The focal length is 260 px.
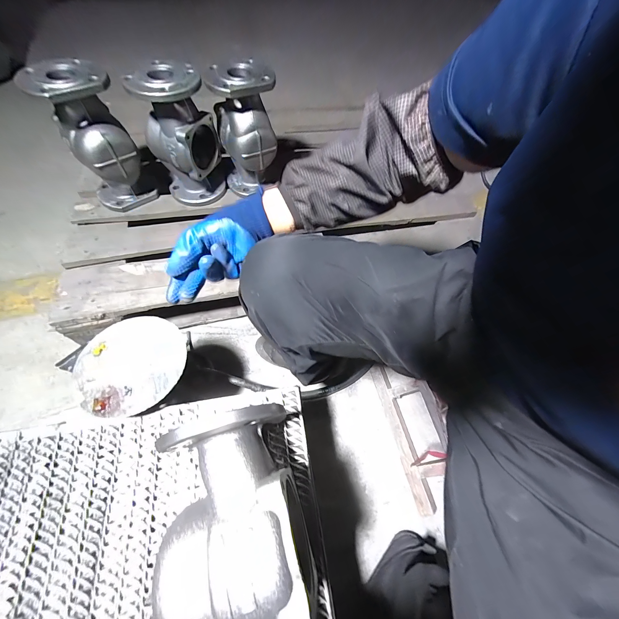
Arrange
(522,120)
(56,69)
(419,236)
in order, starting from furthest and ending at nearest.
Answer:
1. (419,236)
2. (56,69)
3. (522,120)

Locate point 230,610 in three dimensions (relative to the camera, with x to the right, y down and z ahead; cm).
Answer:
(-6.8, 25.9, 22.4)

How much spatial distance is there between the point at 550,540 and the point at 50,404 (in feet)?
2.859

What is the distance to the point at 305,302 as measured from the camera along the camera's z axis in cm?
26.9

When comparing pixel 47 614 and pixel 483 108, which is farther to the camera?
pixel 47 614

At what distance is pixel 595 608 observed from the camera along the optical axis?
195 mm

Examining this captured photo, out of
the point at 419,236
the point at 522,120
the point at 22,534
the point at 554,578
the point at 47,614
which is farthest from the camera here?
the point at 419,236

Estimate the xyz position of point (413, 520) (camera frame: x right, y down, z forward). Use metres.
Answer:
(0.214, 0.434, 0.536)

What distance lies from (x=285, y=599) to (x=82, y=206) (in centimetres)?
92.8

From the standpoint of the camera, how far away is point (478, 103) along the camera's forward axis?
202mm

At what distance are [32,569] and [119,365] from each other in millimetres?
259

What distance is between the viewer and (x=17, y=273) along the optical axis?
749mm

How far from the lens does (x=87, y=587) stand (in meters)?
0.325

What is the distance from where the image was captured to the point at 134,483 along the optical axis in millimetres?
379

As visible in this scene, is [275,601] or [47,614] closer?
[275,601]

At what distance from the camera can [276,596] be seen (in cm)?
22.3

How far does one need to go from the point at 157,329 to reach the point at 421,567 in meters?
0.574

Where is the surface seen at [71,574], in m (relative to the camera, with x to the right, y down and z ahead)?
(-0.301, 0.336, 0.329)

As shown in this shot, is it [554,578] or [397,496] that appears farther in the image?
[397,496]

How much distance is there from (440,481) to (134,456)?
23.60 inches

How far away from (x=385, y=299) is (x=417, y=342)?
0.254 feet

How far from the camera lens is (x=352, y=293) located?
0.284 meters

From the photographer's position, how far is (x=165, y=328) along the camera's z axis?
0.469m
